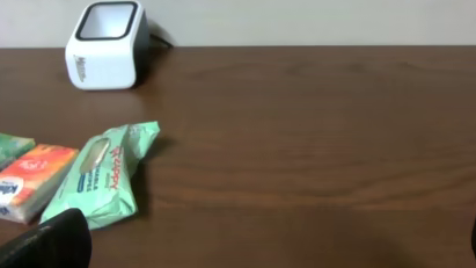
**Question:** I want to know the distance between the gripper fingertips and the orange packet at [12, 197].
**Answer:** 29.3 centimetres.

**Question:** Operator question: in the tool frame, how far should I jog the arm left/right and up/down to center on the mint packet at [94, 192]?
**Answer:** 14.2 centimetres left and 11.3 centimetres down.

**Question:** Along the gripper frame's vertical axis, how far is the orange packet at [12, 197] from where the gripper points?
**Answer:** 12.0 centimetres down.

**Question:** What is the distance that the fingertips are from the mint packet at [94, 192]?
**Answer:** 24.5 centimetres.

